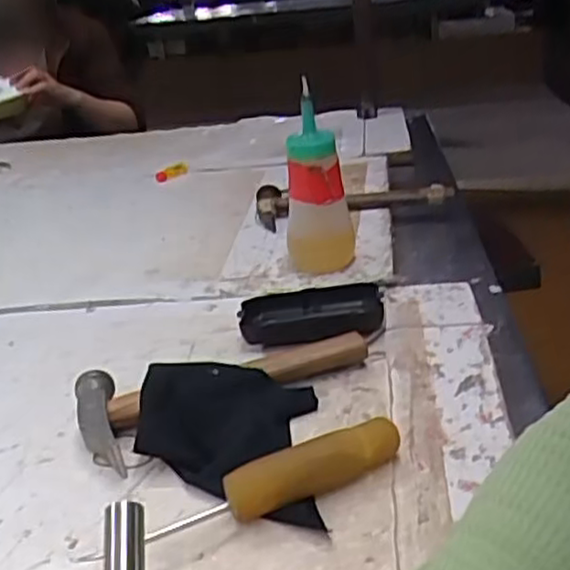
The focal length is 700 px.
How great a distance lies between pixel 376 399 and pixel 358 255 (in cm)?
23.9

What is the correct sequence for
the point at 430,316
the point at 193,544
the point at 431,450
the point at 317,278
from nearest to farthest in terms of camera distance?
the point at 193,544 < the point at 431,450 < the point at 430,316 < the point at 317,278

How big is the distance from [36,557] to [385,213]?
52.0 cm

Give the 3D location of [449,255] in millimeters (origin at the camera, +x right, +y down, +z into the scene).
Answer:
(167, -30, 701)

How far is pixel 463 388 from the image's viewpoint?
469mm

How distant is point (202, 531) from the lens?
14.75 inches

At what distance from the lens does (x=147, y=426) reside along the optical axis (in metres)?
0.444

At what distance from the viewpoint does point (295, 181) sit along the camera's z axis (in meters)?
0.620

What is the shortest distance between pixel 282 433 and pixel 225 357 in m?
0.103

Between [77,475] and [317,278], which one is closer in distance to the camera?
[77,475]

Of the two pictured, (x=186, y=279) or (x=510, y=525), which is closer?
(x=510, y=525)

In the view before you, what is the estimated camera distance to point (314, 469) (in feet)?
1.261

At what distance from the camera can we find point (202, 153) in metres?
1.101

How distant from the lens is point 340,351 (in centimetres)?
49.6

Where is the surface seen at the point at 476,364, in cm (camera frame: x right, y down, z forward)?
(13.5, 5.6, 49.0)

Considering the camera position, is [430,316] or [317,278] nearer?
[430,316]

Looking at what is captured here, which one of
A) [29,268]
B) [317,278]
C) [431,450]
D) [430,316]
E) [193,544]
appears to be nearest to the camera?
[193,544]

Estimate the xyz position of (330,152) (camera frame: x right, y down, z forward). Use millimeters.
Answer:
(41, -118, 621)

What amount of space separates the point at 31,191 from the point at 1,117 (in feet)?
1.305

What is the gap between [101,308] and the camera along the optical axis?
642mm

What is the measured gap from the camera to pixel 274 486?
14.95 inches

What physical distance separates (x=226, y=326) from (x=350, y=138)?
62.6cm

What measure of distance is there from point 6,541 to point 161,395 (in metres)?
0.126
